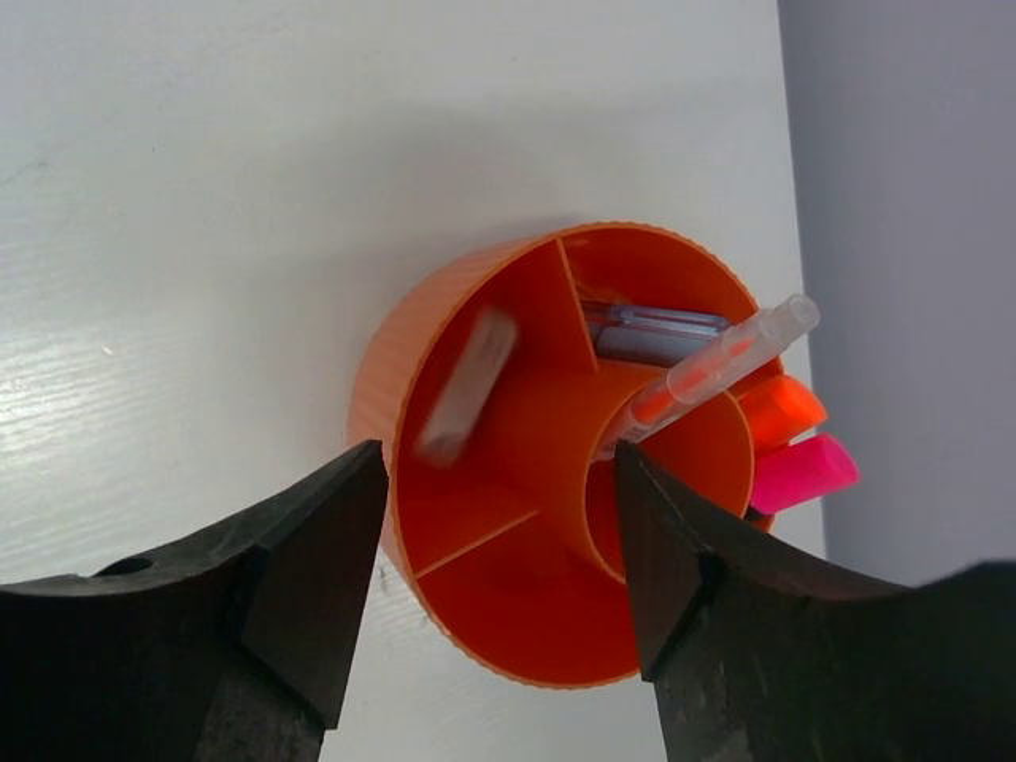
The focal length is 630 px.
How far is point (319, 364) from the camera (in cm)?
24.3
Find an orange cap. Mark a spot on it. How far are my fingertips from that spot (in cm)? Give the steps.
Where the fingertips would meet: pixel (497, 456), depth ≈ 14.9 cm
Orange cap: pixel (781, 408), depth ≈ 21.1 cm
Forward = object depth − fingertip depth = 21.1 − 14.9 = 6.2 cm
Right of the fingertips ≈ 9.4 cm
Down from the fingertips ≈ -0.8 cm
Straight-line distance = √(forward² + right² + down²) = √(6.2² + 9.4² + (-0.8)²) = 11.3 cm
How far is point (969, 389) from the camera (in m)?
0.330
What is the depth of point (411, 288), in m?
0.256
